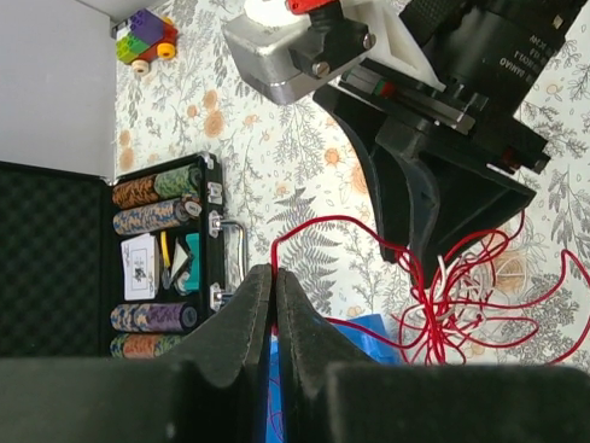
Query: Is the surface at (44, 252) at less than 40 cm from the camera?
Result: no
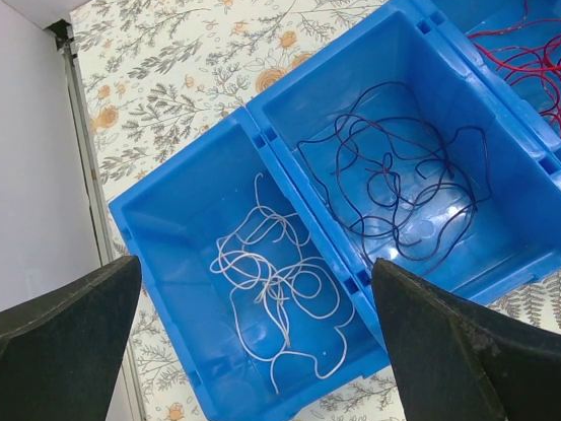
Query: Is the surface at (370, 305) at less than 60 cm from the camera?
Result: yes
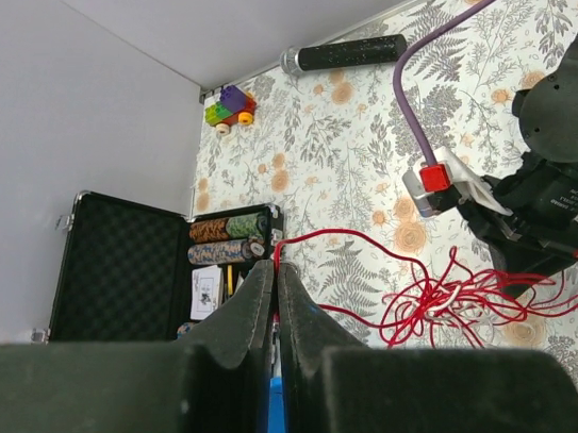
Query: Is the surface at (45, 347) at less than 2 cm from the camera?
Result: no
